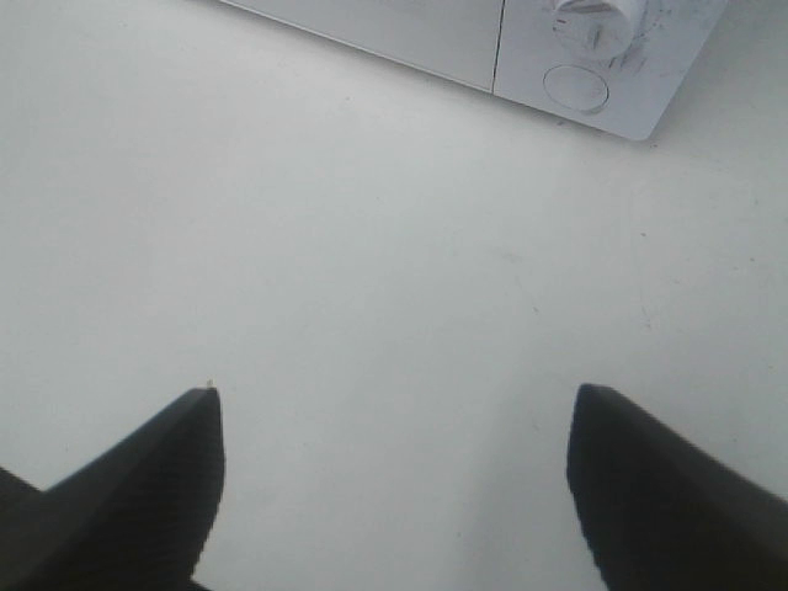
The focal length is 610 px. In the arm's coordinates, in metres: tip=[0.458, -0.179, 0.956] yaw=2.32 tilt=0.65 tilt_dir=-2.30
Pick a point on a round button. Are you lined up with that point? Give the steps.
Round button: at (579, 89)
Going straight down, the gripper lands at: (410, 446)
Error right in the image ≈ 0.094 m
Error up in the image ≈ 0.187 m
Image right, in the arm's axes = (cos(yaw), sin(yaw)) = (cos(2.32), sin(2.32)) = (-0.681, 0.732)
Image up, in the arm's axes = (-sin(yaw), cos(yaw)) = (-0.732, -0.681)
Move = error right × image right + error up × image up = 0.094 × (-0.681, 0.732) + 0.187 × (-0.732, -0.681) = (-0.201, -0.059) m
New position = tip + move = (0.458, -0.179) + (-0.201, -0.059) = (0.257, -0.238) m
Distance to move = √((-0.201)² + (-0.059)²) = 0.209 m
Lined up (within 0.02 m)? 0.209 ≥ 0.02, so no
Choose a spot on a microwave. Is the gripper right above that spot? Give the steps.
Microwave: at (603, 64)
Going straight down, the gripper lands at: (410, 446)
Error right in the image ≈ 0.099 m
Error up in the image ≈ 0.185 m
Image right, in the arm's axes = (cos(yaw), sin(yaw)) = (cos(2.32), sin(2.32)) = (-0.681, 0.732)
Image up, in the arm's axes = (-sin(yaw), cos(yaw)) = (-0.732, -0.681)
Move = error right × image right + error up × image up = 0.099 × (-0.681, 0.732) + 0.185 × (-0.732, -0.681) = (-0.203, -0.054) m
New position = tip + move = (0.458, -0.179) + (-0.203, -0.054) = (0.255, -0.233) m
Distance to move = √((-0.203)² + (-0.054)²) = 0.210 m
Lined up (within 0.02 m)? 0.210 ≥ 0.02, so no
